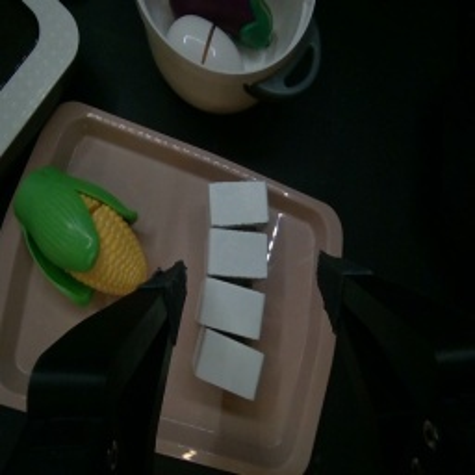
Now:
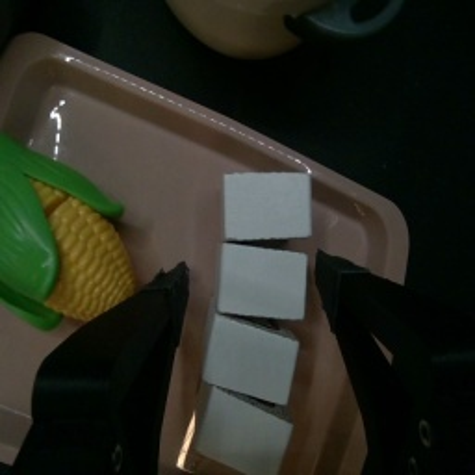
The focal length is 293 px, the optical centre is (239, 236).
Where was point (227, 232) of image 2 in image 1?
[212, 221]
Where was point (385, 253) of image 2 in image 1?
[325, 241]
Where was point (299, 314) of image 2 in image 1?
[264, 274]
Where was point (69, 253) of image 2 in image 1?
[104, 239]
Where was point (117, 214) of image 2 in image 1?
[133, 219]
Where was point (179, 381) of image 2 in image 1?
[178, 349]
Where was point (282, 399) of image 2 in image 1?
[256, 336]
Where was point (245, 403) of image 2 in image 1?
[229, 339]
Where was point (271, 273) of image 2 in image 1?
[243, 247]
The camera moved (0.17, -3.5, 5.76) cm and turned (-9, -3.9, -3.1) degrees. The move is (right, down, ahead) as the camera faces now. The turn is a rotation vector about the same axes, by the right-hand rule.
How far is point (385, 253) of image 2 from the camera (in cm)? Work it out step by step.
In image 1: (325, 241)
Lens distortion: small
Without the rotation = (325, 241) rotated by (9, 3.9, 3.1) degrees = (349, 200)
Disparity in y = 200 - 253 = -53 px
Pixels from centre = 200 - 236 = -36 px
Depth = (focal length · move down - pixels from centre · move ahead) / disparity = (293 · (-3.5) - (-36) · 5.76) / (-53) = (-1025.5 - (-207.36)) / (-53) = -818.14 / (-53) = 15.4 cm
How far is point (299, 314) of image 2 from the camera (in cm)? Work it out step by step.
In image 1: (264, 274)
Lens distortion: small, but non-square pixels can throw off triangulation
Depth by eye ≈ 12.6 cm
